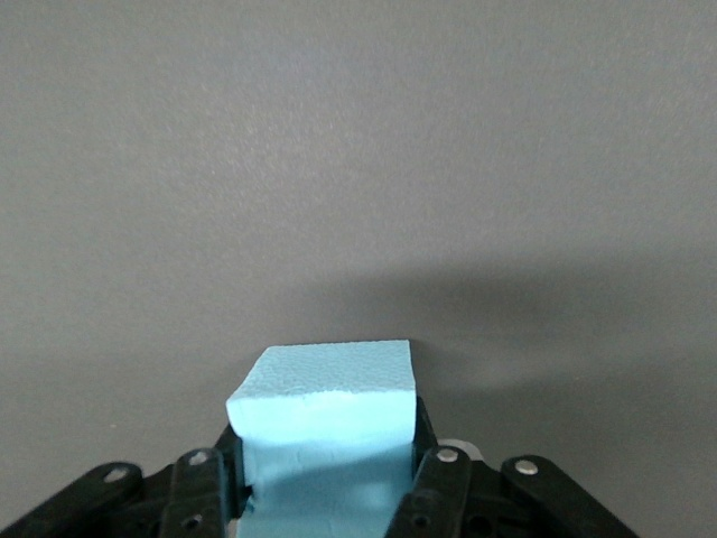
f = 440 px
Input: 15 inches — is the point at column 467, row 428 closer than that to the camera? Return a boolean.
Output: True
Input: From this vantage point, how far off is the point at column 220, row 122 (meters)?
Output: Depth: 0.179 meters.
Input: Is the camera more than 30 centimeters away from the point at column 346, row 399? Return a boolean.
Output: False
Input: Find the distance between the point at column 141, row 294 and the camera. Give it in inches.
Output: Somewhere near 7.4 inches.
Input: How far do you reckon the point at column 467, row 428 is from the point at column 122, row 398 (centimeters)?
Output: It comes to 15.3 centimeters.
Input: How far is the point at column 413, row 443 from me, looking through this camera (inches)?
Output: Approximately 5.1 inches.
